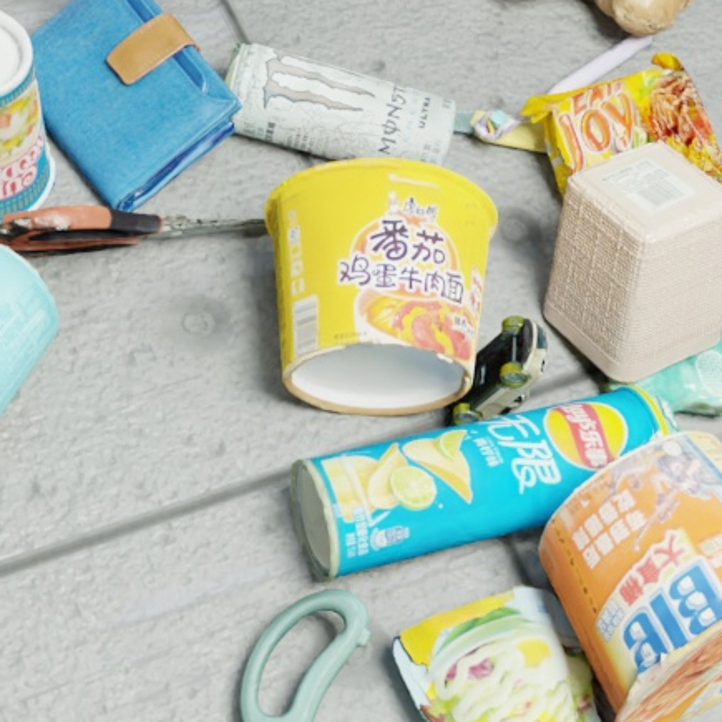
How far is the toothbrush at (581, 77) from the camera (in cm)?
106.9
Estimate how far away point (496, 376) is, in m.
0.88
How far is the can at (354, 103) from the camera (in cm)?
98.3
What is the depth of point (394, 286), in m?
0.83
